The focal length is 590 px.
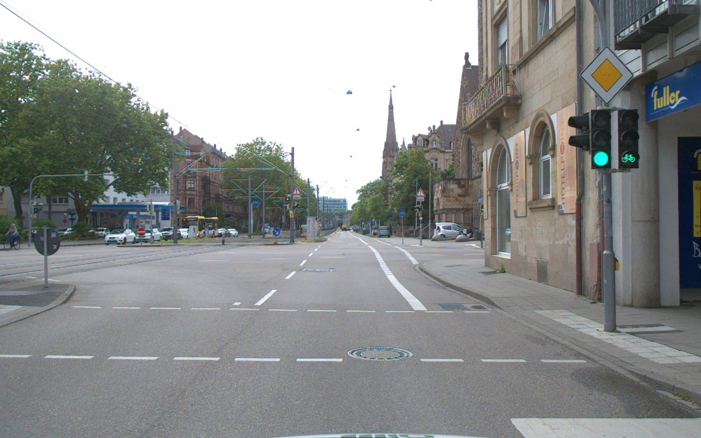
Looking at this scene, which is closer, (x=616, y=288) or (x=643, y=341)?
(x=643, y=341)

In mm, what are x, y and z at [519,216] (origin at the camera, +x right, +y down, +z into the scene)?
(4563, 37, 16507)

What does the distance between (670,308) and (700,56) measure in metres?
4.08

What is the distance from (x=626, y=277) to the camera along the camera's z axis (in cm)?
1079

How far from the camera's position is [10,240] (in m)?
52.5

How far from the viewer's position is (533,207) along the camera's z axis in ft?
49.5

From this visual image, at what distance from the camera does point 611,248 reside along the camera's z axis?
444 inches

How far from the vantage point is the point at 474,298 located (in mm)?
12872

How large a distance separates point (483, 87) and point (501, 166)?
257 cm

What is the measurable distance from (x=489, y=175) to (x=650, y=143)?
29.9ft

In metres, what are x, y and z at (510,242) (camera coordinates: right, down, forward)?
(4.65, 0.77, 17.76)

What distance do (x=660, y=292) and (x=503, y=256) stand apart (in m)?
7.70

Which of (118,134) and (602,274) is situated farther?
(118,134)

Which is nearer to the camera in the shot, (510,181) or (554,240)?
(554,240)

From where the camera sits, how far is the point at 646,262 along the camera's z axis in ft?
34.8

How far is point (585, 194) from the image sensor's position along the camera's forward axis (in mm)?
11951

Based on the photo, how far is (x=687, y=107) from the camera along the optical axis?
941cm

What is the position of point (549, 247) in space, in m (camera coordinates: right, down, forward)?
(4.61, 0.74, 14.07)

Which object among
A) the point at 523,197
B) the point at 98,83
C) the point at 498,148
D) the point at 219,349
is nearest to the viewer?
the point at 219,349

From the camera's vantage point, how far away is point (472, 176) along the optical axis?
230 feet

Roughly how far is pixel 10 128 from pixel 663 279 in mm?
77265

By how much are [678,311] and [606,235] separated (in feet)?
6.03

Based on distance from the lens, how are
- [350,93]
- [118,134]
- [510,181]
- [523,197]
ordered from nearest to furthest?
[523,197], [510,181], [350,93], [118,134]
